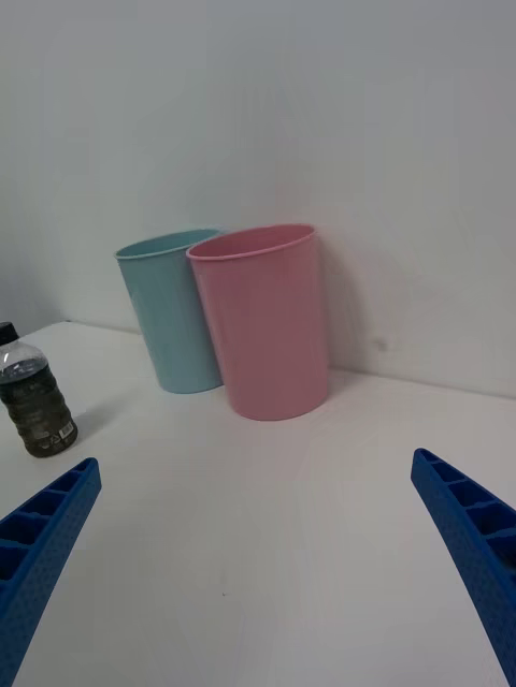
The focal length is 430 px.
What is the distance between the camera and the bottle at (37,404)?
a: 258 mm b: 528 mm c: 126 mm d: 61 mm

b

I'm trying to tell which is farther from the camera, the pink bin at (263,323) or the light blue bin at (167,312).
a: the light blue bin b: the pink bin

a

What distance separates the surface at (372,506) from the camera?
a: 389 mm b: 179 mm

a

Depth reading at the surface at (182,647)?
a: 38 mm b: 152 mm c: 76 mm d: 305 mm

d

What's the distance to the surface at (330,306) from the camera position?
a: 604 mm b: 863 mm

a

